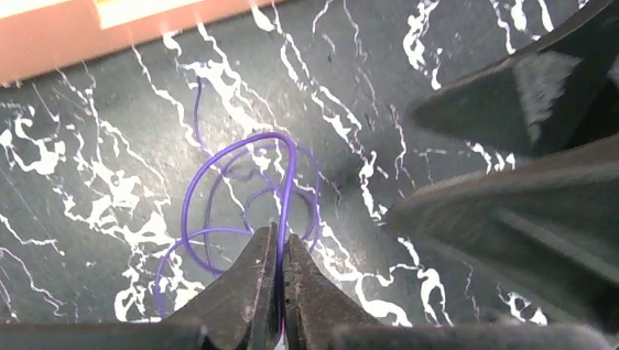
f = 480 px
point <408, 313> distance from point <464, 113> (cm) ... 18.5
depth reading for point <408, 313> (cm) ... 36.3
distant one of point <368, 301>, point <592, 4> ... point <368, 301>
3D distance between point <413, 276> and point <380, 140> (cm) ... 10.8
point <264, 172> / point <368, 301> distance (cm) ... 12.3
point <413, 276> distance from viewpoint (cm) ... 36.7
